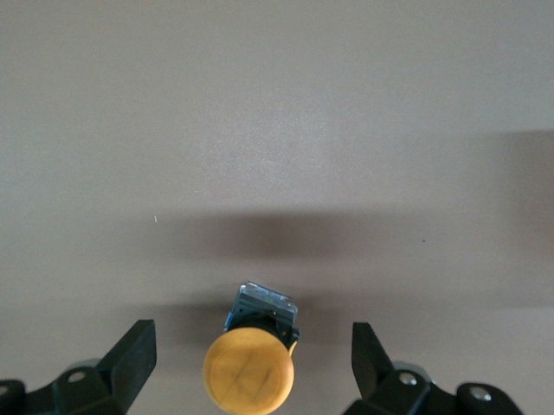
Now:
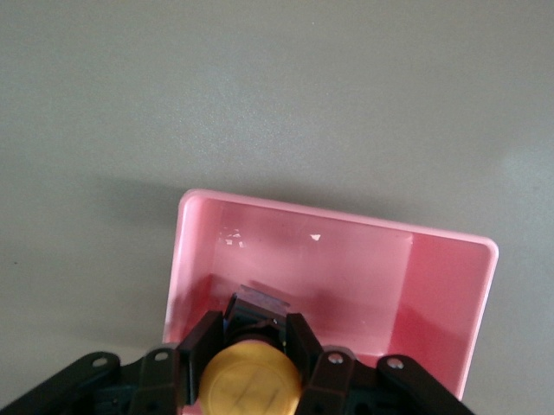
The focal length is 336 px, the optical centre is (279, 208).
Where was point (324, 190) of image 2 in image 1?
out of view
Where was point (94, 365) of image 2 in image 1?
on the gripper
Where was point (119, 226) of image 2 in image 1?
[526, 177]
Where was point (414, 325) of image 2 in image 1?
out of view
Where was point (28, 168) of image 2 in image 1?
[429, 138]
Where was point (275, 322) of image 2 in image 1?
moved
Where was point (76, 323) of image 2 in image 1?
[493, 289]
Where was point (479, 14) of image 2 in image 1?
out of view
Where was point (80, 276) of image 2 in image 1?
[492, 238]
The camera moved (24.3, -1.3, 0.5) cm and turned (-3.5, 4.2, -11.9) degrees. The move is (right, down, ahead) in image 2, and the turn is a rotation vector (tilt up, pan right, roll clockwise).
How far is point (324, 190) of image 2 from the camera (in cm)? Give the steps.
In image 1: out of view, so can't triangulate
Depth by eye: about 21.4 cm
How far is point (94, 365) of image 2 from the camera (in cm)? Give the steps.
In image 1: it moves with the camera, so can't triangulate
Depth by eye: about 10.6 cm
